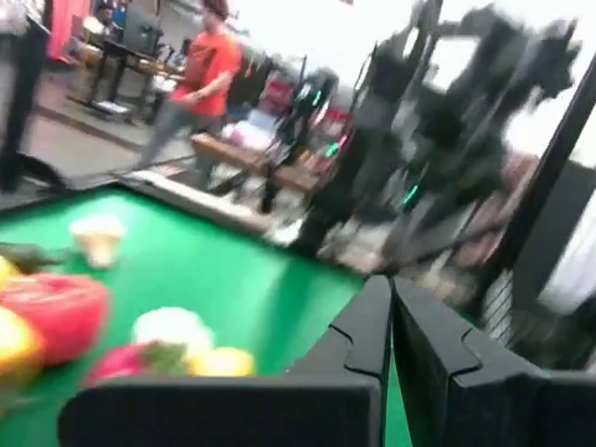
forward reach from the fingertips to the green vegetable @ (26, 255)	24.5 cm
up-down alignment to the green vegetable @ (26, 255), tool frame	9.7 cm down
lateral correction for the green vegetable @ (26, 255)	Left
